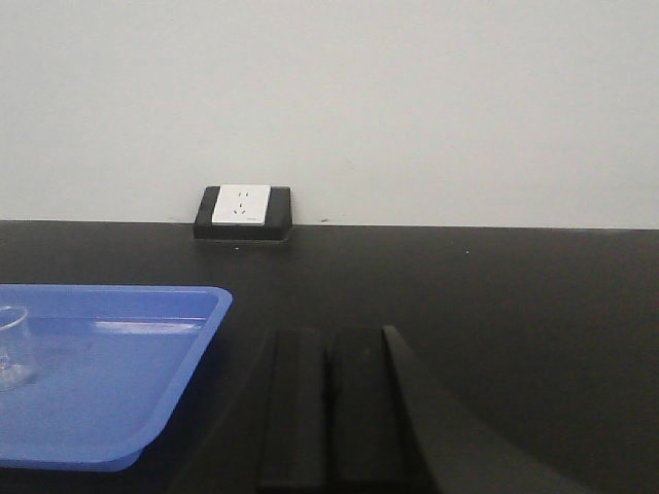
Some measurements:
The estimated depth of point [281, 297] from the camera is 60 cm.
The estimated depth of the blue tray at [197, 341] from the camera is 45 cm.
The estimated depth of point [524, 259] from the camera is 70 cm.
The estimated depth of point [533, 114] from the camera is 80 cm.
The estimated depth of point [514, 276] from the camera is 65 cm.
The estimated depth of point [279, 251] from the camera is 76 cm.
